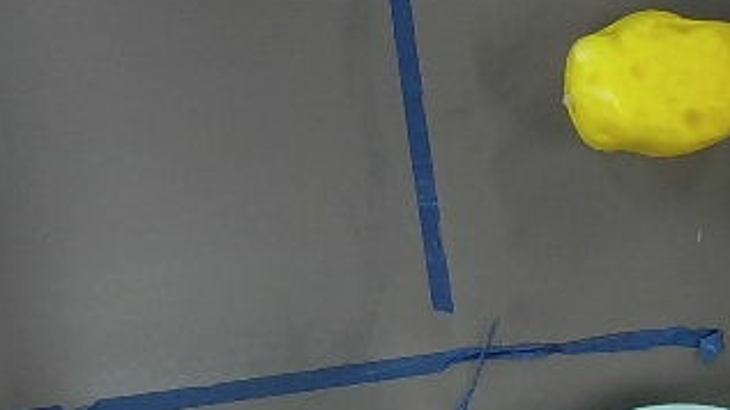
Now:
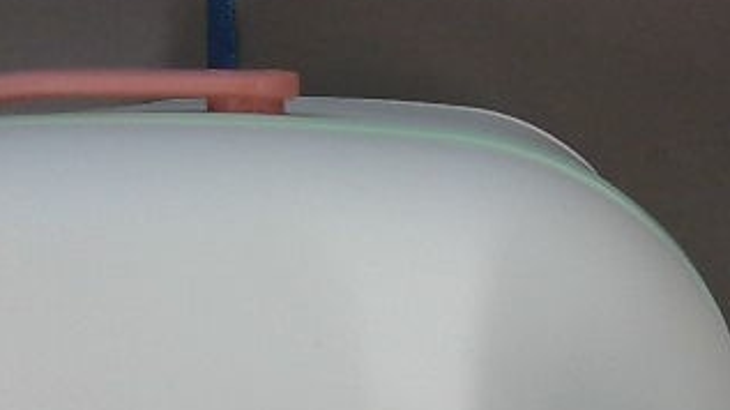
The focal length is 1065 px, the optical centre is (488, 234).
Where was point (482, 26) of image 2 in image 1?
out of view
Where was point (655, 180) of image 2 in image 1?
out of view
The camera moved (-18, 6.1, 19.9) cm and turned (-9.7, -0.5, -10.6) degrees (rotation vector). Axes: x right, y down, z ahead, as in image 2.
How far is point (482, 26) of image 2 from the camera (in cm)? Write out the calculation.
Match in image 1: out of view, so can't triangulate
Estimated depth ≈ 32.9 cm
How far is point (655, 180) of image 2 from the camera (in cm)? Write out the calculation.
Match in image 1: out of view, so can't triangulate
Estimated depth ≈ 33.7 cm
